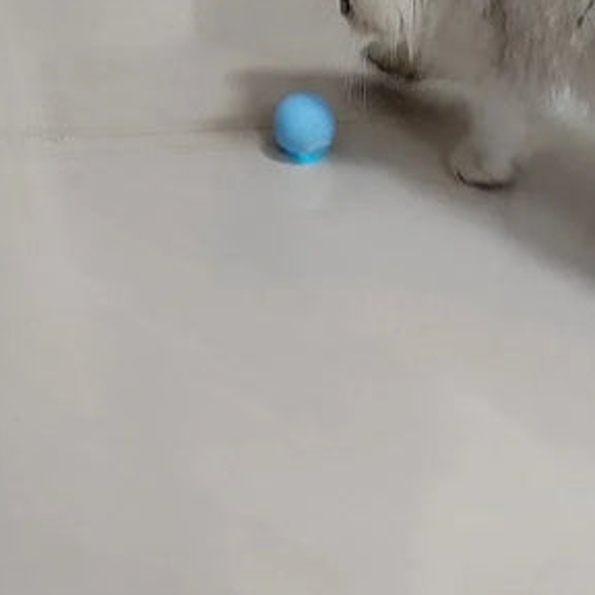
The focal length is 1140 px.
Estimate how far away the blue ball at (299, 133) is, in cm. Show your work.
Edge pixels: (303, 92), (303, 164)
Actual size ≈ 7.5 cm
Apparent size = 164 − 92 = 72 px
Distance = focal length × actual size ÷ apparent size = 1140 × 7.5 ÷ 72 = 118.8 cm
